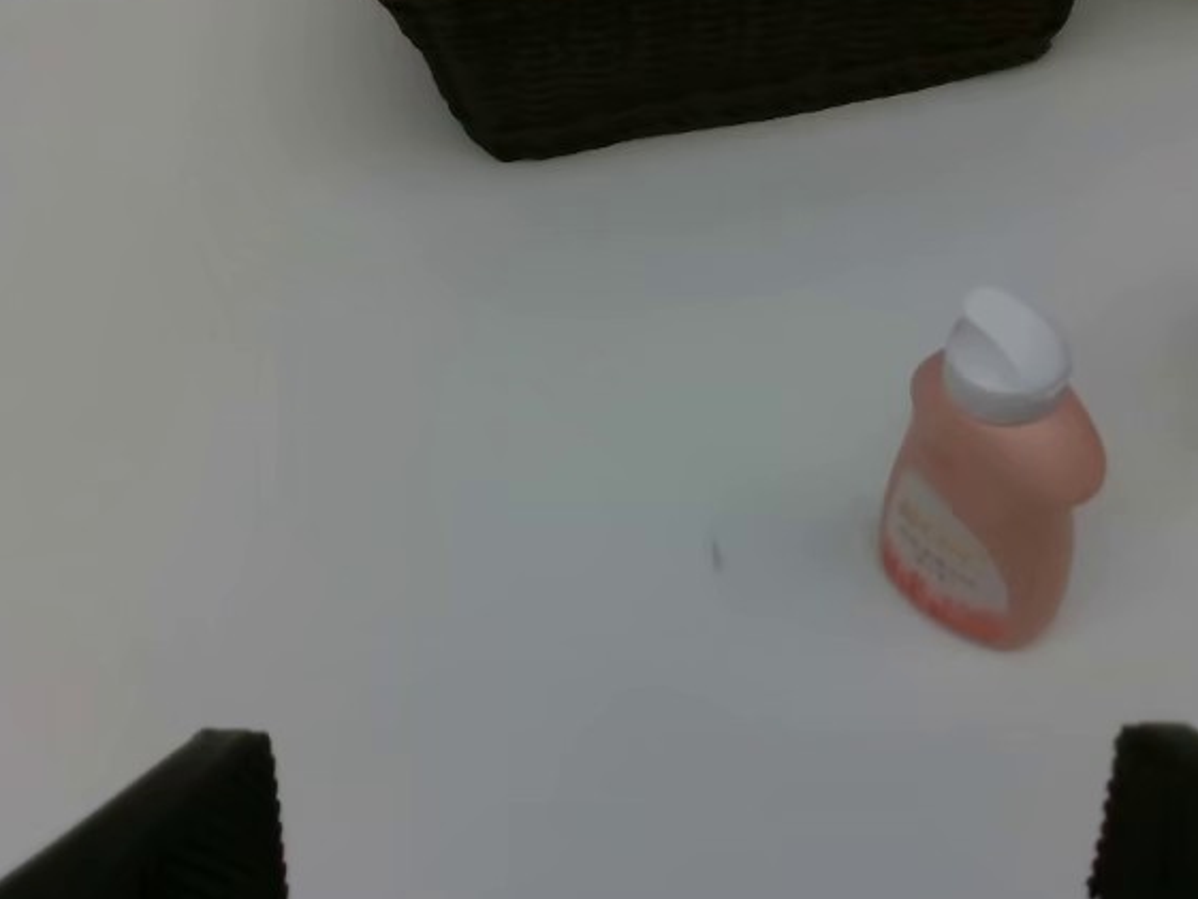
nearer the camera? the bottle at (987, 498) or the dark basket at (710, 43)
The bottle

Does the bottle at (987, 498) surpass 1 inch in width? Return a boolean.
True

